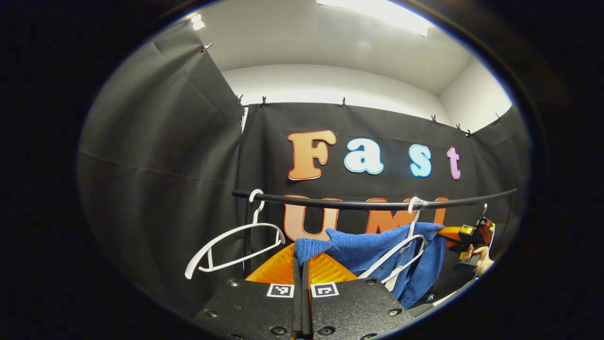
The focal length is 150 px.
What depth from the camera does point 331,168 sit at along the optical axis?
78.4 centimetres

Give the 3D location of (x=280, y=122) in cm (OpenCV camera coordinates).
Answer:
(-13.2, -35.4, 89.0)

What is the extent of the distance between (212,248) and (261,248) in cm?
31.1

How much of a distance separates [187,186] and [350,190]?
0.752 metres

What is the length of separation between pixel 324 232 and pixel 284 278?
0.715 m

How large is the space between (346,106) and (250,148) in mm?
676

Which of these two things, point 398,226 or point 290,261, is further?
point 398,226

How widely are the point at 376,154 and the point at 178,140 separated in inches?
36.85

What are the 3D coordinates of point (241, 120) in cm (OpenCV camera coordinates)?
(-40.9, -40.5, 91.7)

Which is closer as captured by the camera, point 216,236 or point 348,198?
point 216,236

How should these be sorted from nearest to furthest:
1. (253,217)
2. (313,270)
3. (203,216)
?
1. (313,270)
2. (253,217)
3. (203,216)

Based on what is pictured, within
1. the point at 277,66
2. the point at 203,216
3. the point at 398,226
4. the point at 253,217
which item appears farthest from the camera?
the point at 277,66

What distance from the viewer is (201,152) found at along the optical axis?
0.553 metres

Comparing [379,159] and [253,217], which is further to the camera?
[379,159]

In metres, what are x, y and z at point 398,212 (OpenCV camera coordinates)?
(0.517, 0.243, 0.655)

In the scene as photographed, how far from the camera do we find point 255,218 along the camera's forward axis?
314 millimetres

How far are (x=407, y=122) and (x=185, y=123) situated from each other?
1234 millimetres

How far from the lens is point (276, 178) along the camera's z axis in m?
0.809

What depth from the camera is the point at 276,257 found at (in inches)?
4.09

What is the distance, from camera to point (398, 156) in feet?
2.399

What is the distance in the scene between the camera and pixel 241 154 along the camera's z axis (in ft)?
2.772

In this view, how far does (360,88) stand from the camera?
1.122 m

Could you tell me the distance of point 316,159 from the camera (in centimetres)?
80.8
